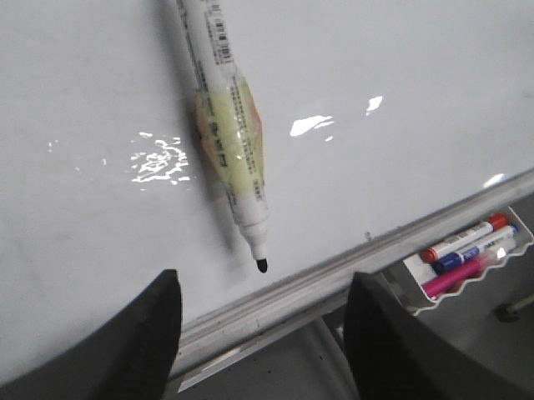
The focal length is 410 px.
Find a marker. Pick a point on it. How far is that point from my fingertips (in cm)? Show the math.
Where the fingertips would meet: at (266, 300), depth ≈ 11.6 cm
Marker: at (229, 122), depth ≈ 16.3 cm
Forward = object depth - fingertip depth = 16.3 - 11.6 = 4.7 cm
Right of the fingertips ≈ -1.5 cm
Down from the fingertips ≈ -5.7 cm
Total distance = √(forward² + right² + down²) = √(4.7² + (-1.5)² + (-5.7)²) = 7.5 cm
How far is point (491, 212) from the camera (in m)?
0.304
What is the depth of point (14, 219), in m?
0.149
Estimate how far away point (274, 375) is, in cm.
92.7
